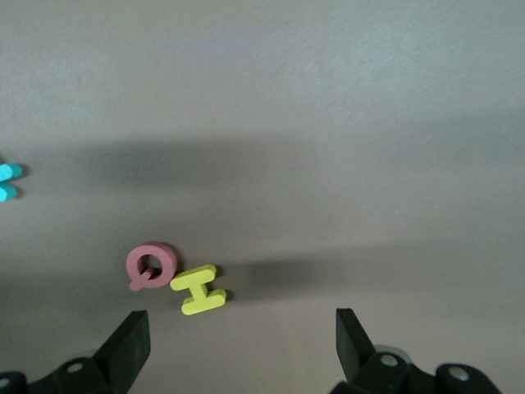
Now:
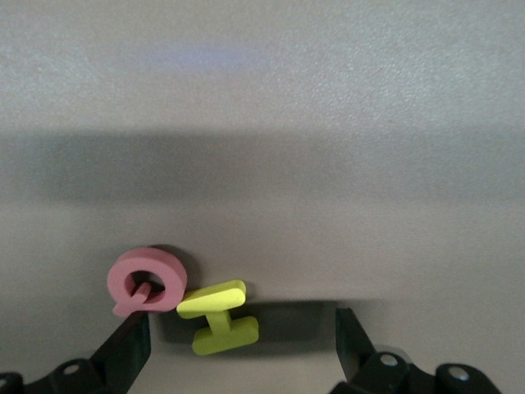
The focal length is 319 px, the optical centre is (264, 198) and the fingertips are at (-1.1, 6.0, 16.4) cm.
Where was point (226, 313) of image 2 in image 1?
[203, 286]
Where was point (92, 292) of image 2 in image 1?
[116, 270]
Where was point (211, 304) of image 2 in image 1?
[192, 280]
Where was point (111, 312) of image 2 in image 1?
[128, 287]
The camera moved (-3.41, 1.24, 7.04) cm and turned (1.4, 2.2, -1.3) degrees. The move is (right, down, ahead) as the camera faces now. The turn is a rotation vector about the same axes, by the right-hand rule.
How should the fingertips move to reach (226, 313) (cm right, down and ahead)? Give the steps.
Match in image 1: (203, 286)
Lens distortion: small
Corrected for the turn = (203, 286) rotated by (-1.4, -2.2, 1.3) degrees = (188, 294)
Shift in x = 188 - 226 = -38 px
Pixels from centre = 188 - 264 = -76 px
Depth = (focal length * move right - pixels from centre * move ahead) / shift = (319 * (-3.41) - (-76) * 7.04) / (-38) = (-1087.79 - (-535.04)) / (-38) = -552.75 / (-38) = 14.5 cm
Right of the camera = (x - centre x) * depth / focal length = (226 - 264) * 14.5 / 319 = -1.7 cm
Down from the camera = (y - centre y) * depth / focal length = (313 - 198) * 14.5 / 319 = 5.2 cm
From the fingertips = (right, down, depth) - fingertips = (-1.7, 5.2, 14.5) - (-1.1, 6.0, 16.4) = (-0.6, -0.8, -1.9) cm
Between the fingers? yes
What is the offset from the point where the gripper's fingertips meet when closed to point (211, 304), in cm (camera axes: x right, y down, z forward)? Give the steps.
Match in image 1: (192, 280)
Lens distortion: small
Corrected for the turn = (192, 280) rotated by (-1.4, -2.2, 1.3) degrees = (177, 287)
Shift in x = 177 - 211 = -34 px
Pixels from centre = 177 - 264 = -87 px
Depth = (focal length * move right - pixels from centre * move ahead) / shift = (319 * (-3.41) - (-87) * 7.04) / (-34) = (-1087.79 - (-612.48)) / (-34) = -475.31 / (-34) = 14.0 cm
Right of the camera = (x - centre x) * depth / focal length = (211 - 264) * 14.0 / 319 = -2.3 cm
Down from the camera = (y - centre y) * depth / focal length = (304 - 198) * 14.0 / 319 = 4.7 cm
From the fingertips = (right, down, depth) - fingertips = (-2.3, 4.7, 14.0) - (-1.1, 6.0, 16.4) = (-1.2, -1.3, -2.4) cm
Between the fingers? maybe
